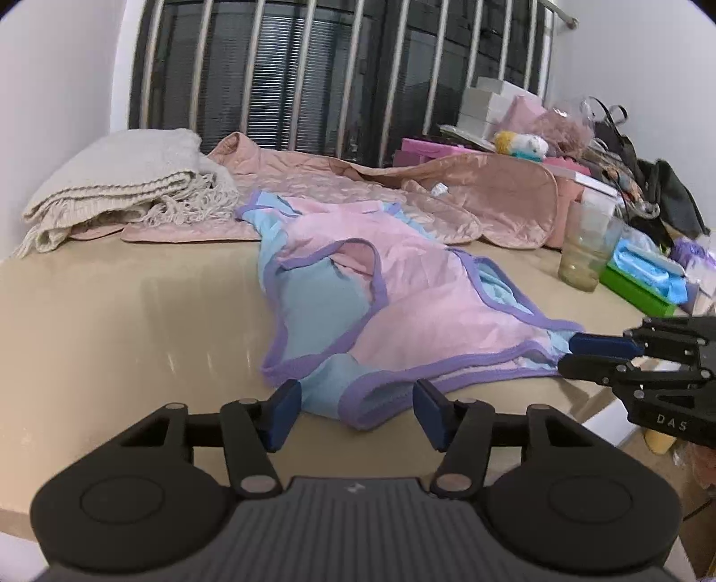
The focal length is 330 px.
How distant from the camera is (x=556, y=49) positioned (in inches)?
34.00

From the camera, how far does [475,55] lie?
80.7cm

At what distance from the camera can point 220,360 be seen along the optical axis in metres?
0.19

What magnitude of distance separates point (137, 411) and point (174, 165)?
0.37m

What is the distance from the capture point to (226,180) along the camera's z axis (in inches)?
16.88

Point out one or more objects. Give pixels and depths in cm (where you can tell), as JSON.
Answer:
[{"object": "garment", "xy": [403, 314]}, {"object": "table", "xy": [134, 314], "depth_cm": 22.0}]

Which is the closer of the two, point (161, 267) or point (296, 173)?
point (161, 267)

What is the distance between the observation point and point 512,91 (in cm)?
71.4

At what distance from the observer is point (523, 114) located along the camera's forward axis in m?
0.65

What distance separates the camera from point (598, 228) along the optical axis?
33.9 cm

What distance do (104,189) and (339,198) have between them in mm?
406

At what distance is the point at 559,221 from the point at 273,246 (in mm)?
481

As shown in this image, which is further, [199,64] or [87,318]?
[199,64]

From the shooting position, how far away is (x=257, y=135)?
2.590 feet

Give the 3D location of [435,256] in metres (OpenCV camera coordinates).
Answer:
(0.076, -0.046, 0.317)

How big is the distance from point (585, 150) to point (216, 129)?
0.96 meters

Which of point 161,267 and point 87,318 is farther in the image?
point 161,267

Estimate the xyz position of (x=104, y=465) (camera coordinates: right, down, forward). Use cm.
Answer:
(-5.7, 3.6, 5.2)
